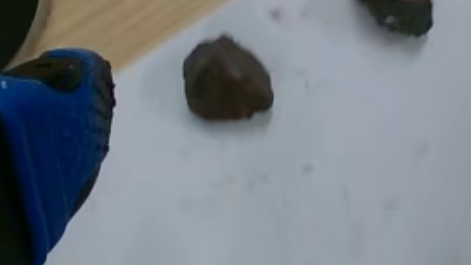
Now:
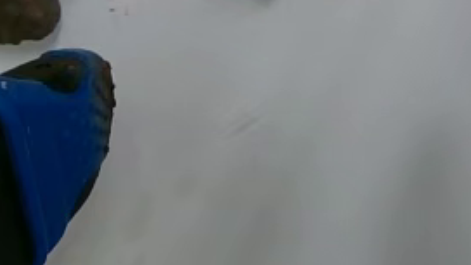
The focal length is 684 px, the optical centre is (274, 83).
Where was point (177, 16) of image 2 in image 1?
[353, 78]
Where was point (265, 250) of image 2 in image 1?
[459, 250]
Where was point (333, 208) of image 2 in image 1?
out of view
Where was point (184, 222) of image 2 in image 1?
[391, 238]
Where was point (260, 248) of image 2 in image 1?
[454, 249]
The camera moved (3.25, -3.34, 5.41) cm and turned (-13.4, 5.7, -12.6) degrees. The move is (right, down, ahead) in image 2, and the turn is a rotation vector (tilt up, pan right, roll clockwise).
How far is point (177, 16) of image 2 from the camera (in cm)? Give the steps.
Same point in image 1: (353, 78)
Lens distortion: small
With the camera's turn undone = (353, 78) rotated by (13.4, -5.7, 12.6) degrees = (303, -73)
Disparity in x = 303 − 177 = 126 px
Pixels from centre = 303 − 274 = 29 px
Depth = (focal length × move right − pixels from centre × move ahead) / disparity = (684 × 3.25 − 29 × 5.41) / 126 = (2223 − 156.89) / 126 = 2066.11 / 126 = 16.4 cm
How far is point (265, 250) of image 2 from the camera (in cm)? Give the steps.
Same point in image 1: (459, 250)
Lens distortion: small
With the camera's turn undone = (459, 250) rotated by (13.4, -5.7, 12.6) degrees = (362, 113)
Disparity in y = 113 − 250 = -137 px
Pixels from centre = 113 − 83 = 30 px
Depth = (focal length × move down − pixels from centre × move ahead) / disparity = (684 × (-3.34) − 30 × 5.41) / (-137) = (-2284.56 − 162.3) / (-137) = -2446.86 / (-137) = 17.9 cm
